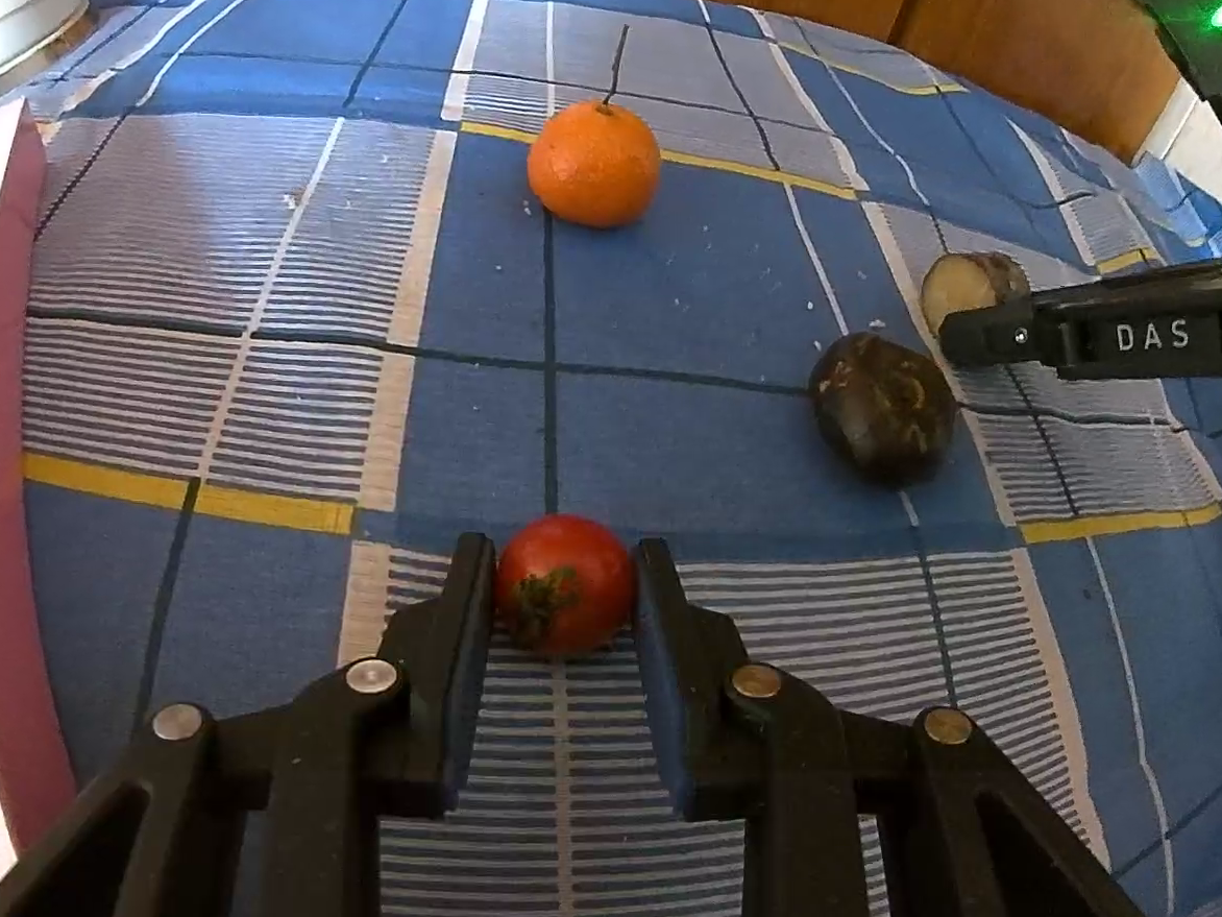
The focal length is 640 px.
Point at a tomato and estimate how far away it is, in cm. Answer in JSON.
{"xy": [566, 582], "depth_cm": 10.7}
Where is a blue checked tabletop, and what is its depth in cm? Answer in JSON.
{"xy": [311, 246], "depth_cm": 17.2}
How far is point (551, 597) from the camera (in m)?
0.11
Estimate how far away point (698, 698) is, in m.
0.07
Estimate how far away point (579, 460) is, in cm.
14.6
